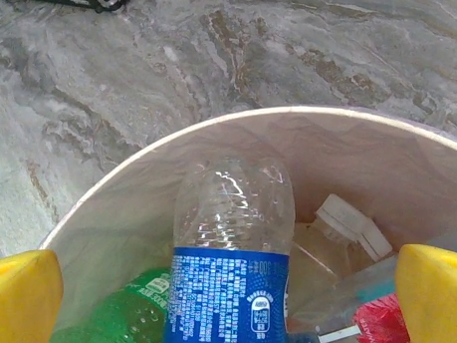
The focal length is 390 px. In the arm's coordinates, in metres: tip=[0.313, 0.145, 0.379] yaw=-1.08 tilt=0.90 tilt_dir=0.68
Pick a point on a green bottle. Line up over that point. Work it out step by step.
Green bottle: at (118, 308)
Going straight down, the gripper lands at: (275, 280)
Error right in the picture ≈ -0.088 m
Error up in the picture ≈ -0.010 m
Picture right, in the arm's axes = (cos(yaw), sin(yaw)) = (cos(-1.08), sin(-1.08)) = (0.471, -0.882)
Picture up, in the arm's axes = (-sin(yaw), cos(yaw)) = (0.882, 0.471)
Move = error right × picture right + error up × picture up = -0.088 × (0.471, -0.882) + (-0.010) × (0.882, 0.471) = (-0.050, 0.073) m
Goal = tip + move = (0.313, 0.145) + (-0.050, 0.073) = (0.263, 0.218) m
Length of the move = √((-0.050)² + 0.073²) = 0.088 m
Lined up already (within 0.02 m)? 0.088 ≥ 0.02, so no
